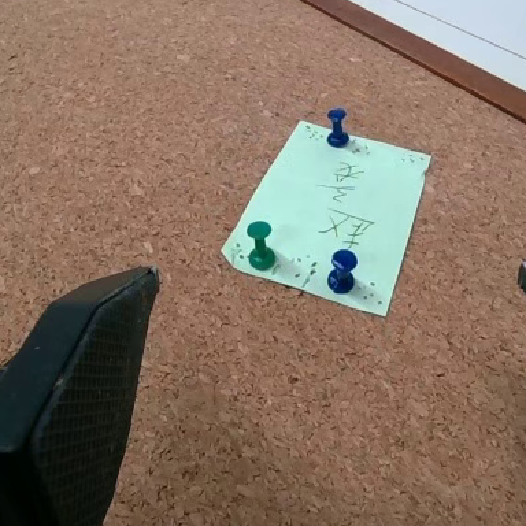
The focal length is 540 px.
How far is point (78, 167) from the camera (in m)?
0.180
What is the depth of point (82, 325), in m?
0.072
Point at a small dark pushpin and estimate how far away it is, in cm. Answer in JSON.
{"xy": [340, 281], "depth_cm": 15.0}
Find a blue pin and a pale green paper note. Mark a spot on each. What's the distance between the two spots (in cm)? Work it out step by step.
Blue pin: at (337, 139), depth ≈ 19.6 cm
Pale green paper note: at (328, 199), depth ≈ 17.6 cm
Difference across the image ≈ 2.4 cm
Depth difference = 19.6 - 17.6 = 2.0 cm
Total distance = sqrt(difference across the image^2 + depth difference^2) = sqrt(2.4^2 + 2.0^2) = 3.1 cm
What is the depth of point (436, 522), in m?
0.112
